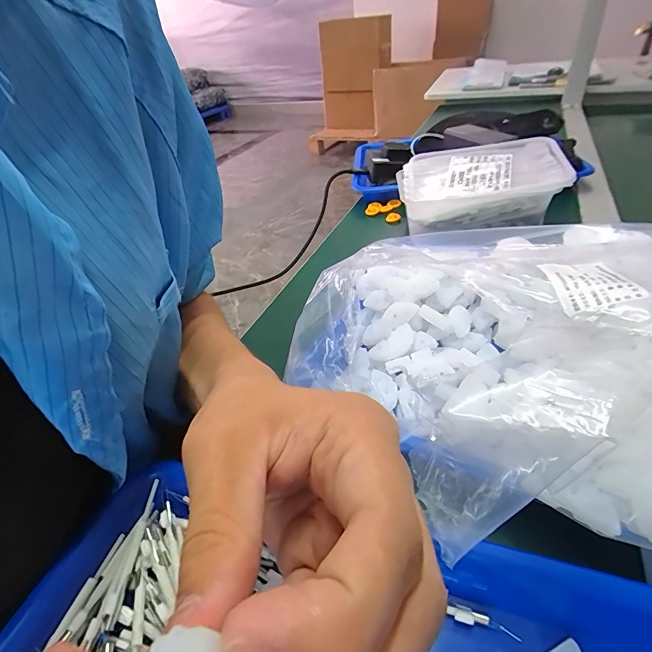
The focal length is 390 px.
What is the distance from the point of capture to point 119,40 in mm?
167

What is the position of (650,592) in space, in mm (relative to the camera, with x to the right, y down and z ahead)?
(134, 110, 161)

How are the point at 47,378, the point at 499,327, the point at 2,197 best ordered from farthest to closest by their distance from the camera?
the point at 499,327 > the point at 47,378 > the point at 2,197

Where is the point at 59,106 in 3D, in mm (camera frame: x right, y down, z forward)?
(-103, -85, 151)

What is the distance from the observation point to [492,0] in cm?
192.8

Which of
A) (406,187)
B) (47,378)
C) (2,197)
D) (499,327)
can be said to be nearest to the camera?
(2,197)

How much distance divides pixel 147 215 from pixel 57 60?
0.063 meters

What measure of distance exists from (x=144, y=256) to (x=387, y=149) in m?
0.510

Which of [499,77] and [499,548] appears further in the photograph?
[499,77]

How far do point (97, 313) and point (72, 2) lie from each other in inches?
4.82

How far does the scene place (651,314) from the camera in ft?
0.655

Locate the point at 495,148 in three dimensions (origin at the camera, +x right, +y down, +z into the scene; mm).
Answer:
(212, -222, 490)

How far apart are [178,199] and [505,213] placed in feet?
1.129

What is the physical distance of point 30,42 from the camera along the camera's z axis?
14.0 cm

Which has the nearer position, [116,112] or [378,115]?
[116,112]

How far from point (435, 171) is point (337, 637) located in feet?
1.614

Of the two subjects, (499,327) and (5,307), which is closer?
(5,307)

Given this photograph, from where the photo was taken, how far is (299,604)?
7.0cm

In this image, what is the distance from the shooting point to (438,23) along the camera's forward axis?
2248 mm

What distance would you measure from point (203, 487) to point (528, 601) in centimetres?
16.2

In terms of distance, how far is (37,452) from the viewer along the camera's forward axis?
0.664ft

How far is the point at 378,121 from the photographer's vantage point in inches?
101.36

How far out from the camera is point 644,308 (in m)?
0.203
